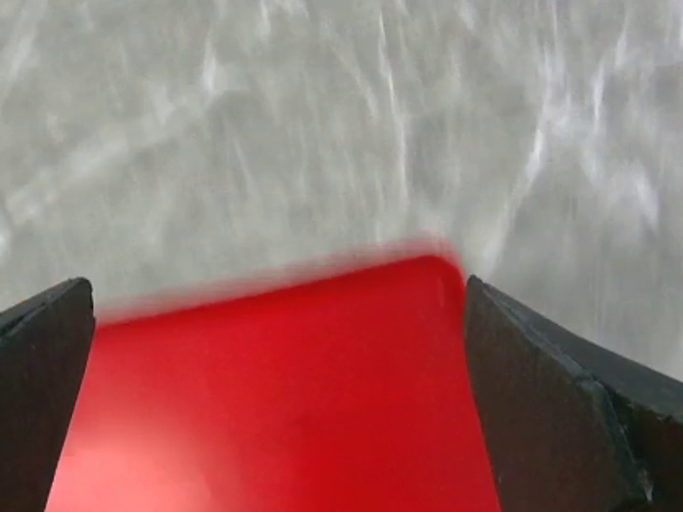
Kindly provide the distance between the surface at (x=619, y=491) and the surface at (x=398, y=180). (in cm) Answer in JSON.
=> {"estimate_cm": 24}
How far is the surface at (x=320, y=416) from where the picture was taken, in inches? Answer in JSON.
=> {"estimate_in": 10}
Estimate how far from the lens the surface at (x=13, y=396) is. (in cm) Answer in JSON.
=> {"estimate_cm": 11}
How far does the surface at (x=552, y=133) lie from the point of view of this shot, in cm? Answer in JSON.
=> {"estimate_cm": 32}
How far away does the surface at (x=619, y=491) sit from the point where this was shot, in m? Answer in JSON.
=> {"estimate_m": 0.08}
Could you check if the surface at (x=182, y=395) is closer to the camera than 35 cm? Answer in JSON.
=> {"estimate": true}
